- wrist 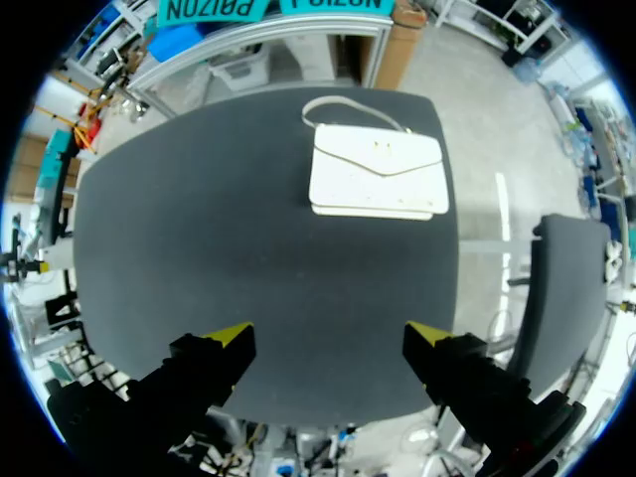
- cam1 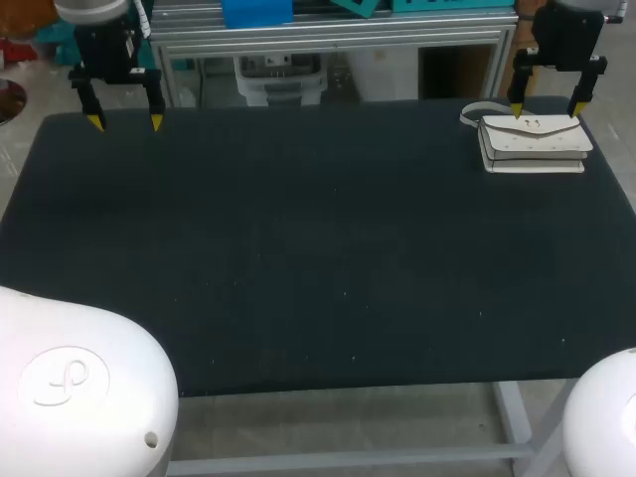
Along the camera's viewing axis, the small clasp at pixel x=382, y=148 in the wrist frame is 266 mm out.
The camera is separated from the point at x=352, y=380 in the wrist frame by 329 mm.
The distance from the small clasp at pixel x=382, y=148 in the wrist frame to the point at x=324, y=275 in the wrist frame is 210 mm.
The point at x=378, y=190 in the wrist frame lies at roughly 264 mm from the camera.
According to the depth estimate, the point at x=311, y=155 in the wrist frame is 327 mm from the camera.
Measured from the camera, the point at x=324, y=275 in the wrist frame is 328 mm away.
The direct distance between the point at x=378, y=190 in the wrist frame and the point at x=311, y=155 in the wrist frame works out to 138 mm.
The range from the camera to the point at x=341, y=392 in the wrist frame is 329 mm.
